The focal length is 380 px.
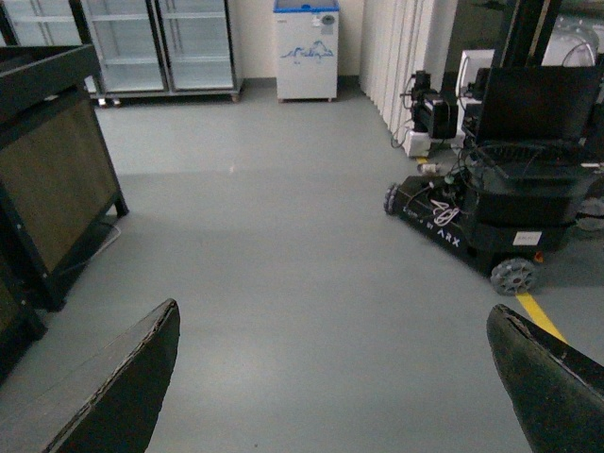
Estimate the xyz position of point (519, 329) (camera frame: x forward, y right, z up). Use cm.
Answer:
(8.7, 5.1, -2.3)

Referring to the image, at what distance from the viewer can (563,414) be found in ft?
0.244

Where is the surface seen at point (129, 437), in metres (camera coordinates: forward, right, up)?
(0.077, -0.036, -0.043)

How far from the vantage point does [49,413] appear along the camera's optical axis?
0.205 feet

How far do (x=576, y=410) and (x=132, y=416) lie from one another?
0.290ft

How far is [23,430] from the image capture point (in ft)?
0.194

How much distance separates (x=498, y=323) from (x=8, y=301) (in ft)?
4.280

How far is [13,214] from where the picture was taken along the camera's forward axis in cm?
106.4

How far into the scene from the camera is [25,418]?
0.203 ft

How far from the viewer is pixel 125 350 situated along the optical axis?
77 mm

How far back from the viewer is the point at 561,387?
0.075 meters

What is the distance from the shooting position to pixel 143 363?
0.263 ft

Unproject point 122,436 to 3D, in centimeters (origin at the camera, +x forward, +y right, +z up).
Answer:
(7.5, -3.6, -4.1)

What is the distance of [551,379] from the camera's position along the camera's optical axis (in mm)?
77
